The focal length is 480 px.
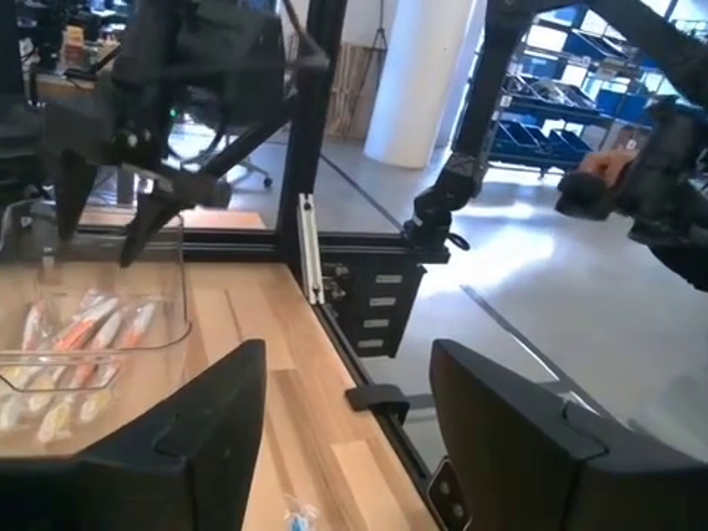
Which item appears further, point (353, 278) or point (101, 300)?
point (353, 278)

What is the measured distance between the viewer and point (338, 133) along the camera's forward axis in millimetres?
5102

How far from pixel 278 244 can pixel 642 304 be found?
10.155 feet

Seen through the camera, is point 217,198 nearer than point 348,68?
Yes

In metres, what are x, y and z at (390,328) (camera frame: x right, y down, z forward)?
(0.059, 0.107, 0.821)

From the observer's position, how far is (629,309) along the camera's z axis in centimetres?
302.8

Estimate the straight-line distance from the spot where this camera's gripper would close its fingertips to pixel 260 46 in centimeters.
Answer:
29.1

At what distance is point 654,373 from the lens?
2380mm

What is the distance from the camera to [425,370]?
1997 millimetres

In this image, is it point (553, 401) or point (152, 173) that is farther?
point (152, 173)

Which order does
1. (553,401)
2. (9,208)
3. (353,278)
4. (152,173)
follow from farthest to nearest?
(353,278)
(9,208)
(152,173)
(553,401)

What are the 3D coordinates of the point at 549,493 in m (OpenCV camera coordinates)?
(0.026, 0.031, 0.066)

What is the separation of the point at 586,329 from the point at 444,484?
2593mm

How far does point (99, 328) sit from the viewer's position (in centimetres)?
46.4

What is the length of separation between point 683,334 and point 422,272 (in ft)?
8.982

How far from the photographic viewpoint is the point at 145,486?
41 millimetres

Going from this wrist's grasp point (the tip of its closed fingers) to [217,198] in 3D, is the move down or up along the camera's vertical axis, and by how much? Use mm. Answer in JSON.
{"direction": "up", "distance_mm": 73}

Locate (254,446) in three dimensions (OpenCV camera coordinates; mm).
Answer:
(-19, 34, 88)

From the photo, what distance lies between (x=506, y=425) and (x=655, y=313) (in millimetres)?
3474

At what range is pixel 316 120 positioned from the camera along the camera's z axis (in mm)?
615

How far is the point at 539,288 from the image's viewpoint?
9.924ft

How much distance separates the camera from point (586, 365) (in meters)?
2.325

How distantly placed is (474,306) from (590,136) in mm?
3480

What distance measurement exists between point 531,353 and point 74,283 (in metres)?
2.163

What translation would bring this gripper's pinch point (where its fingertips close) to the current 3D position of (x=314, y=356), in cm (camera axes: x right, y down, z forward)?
(-4.4, 7.8, 40.5)

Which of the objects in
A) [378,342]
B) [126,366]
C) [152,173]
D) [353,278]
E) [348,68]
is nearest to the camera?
[126,366]

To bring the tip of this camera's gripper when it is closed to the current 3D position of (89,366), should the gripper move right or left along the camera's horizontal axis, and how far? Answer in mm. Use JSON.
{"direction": "left", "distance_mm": 177}
